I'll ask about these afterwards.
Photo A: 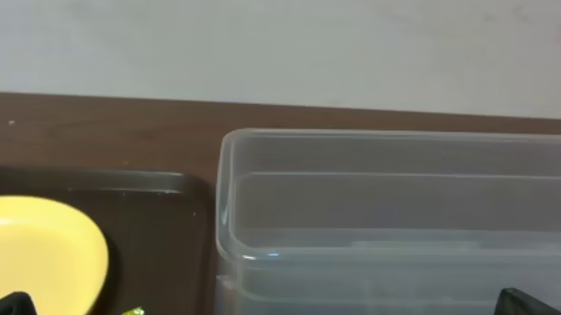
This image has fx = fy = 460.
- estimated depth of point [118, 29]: 57 cm
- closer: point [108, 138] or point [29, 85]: point [108, 138]
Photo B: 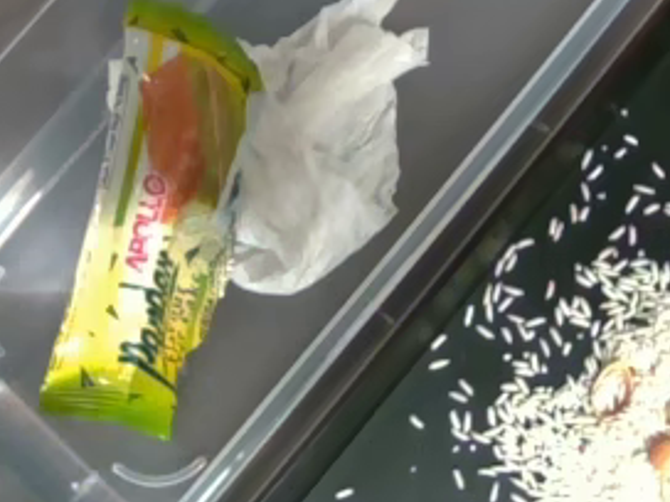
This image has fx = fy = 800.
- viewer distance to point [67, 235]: 29 cm
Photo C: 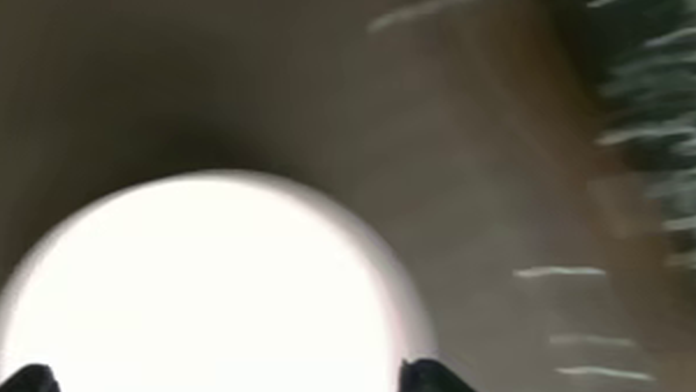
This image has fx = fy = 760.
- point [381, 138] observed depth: 29 cm
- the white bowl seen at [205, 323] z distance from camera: 27 cm
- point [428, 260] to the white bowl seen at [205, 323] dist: 8 cm
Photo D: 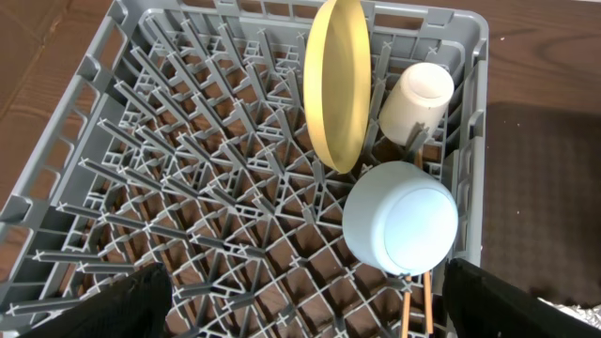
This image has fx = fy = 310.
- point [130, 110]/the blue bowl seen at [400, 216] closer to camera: the blue bowl seen at [400, 216]
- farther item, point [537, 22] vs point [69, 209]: point [537, 22]
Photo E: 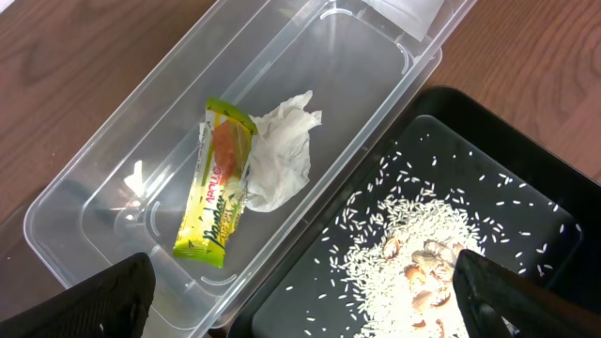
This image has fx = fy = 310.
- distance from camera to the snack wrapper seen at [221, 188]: 24 cm
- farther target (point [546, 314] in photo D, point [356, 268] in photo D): point [356, 268] in photo D
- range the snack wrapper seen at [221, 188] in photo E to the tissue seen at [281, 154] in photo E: 6 cm
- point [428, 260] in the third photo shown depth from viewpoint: 28 cm
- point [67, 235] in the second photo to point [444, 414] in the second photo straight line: 15 cm
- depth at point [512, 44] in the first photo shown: 60 cm
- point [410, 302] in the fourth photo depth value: 35 cm
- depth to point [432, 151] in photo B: 28 cm
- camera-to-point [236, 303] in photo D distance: 35 cm
